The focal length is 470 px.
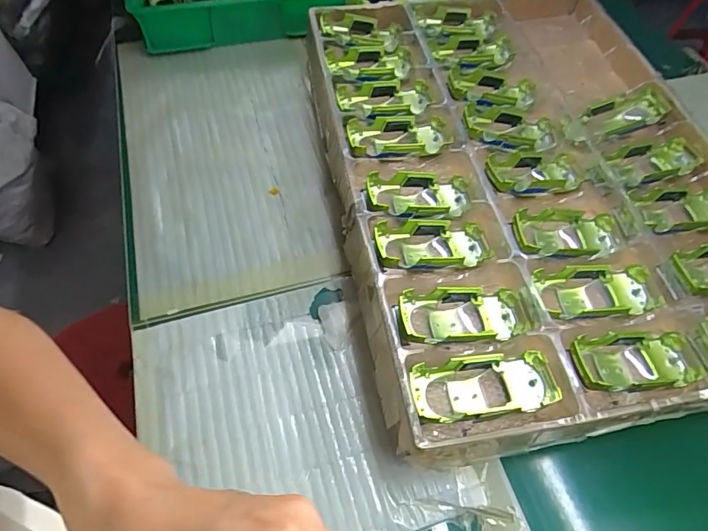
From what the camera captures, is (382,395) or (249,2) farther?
(249,2)

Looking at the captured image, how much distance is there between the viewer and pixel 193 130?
0.69 m

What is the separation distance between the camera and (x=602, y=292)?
1.669 ft

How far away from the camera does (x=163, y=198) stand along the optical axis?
2.058 ft

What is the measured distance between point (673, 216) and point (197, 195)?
0.61 meters

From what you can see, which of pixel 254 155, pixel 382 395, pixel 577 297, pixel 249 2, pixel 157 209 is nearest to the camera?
pixel 382 395

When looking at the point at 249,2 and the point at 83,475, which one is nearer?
the point at 83,475

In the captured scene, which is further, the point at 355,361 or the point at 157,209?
the point at 157,209

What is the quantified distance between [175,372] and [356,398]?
0.20 metres

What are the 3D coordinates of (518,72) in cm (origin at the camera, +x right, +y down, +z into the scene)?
(23.5, -27.5, 66.5)

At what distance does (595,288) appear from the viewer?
0.51 m

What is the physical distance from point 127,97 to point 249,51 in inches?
8.45

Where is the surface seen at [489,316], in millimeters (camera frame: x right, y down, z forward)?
(141, 53, 484)

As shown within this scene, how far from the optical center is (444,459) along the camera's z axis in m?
0.40

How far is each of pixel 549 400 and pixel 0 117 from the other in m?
1.68

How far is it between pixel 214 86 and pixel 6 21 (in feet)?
4.47

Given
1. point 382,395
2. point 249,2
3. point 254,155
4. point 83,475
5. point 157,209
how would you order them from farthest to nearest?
point 249,2 > point 254,155 > point 157,209 > point 382,395 > point 83,475

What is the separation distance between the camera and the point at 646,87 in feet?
2.07

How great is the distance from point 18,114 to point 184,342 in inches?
53.66

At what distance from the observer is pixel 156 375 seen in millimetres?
497

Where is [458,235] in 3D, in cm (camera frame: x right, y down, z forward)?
(11.9, -3.4, 53.4)

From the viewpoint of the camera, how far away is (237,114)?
70.9 cm

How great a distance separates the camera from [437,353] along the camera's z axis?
46.4 cm
